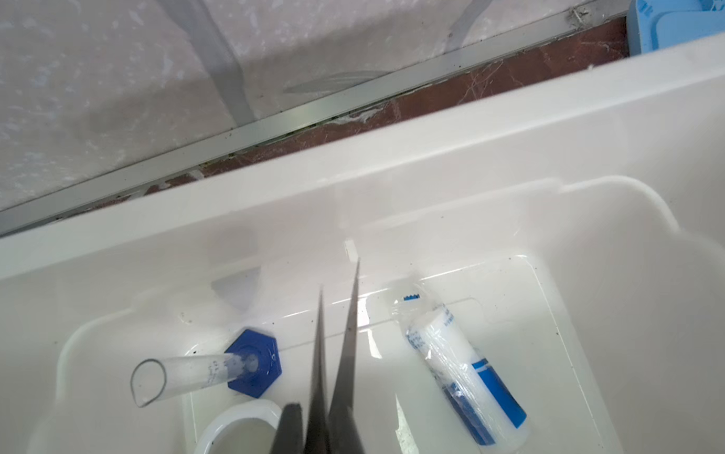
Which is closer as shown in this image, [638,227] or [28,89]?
[638,227]

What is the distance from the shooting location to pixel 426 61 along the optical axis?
0.341 m

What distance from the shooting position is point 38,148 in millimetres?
256

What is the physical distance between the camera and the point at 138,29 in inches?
8.24

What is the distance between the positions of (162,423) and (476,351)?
0.202 metres

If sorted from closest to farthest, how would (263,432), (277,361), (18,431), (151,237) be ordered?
(151,237) < (18,431) < (263,432) < (277,361)

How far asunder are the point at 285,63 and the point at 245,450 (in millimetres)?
262

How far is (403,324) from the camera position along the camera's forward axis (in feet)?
0.827

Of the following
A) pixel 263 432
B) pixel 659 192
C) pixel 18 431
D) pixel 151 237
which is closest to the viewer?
pixel 151 237

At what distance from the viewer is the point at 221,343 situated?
0.813 ft

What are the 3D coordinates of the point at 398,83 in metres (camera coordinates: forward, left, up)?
(0.328, -0.030, 0.123)

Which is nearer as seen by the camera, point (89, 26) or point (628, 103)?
point (628, 103)

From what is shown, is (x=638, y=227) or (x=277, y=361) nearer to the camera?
(x=638, y=227)

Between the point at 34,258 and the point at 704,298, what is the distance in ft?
0.849

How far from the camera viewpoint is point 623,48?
0.324 m

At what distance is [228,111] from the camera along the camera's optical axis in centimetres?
30.4

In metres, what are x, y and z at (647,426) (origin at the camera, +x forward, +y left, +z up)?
(0.216, -0.156, -0.103)

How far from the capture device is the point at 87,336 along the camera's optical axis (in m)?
0.156

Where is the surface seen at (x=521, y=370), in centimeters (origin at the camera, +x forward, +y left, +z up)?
(25.3, -10.5, -9.0)

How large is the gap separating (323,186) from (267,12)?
7.47 inches

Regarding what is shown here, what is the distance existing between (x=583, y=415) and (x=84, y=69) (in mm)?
392

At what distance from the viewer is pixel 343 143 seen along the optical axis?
108mm

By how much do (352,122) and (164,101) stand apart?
0.154 metres
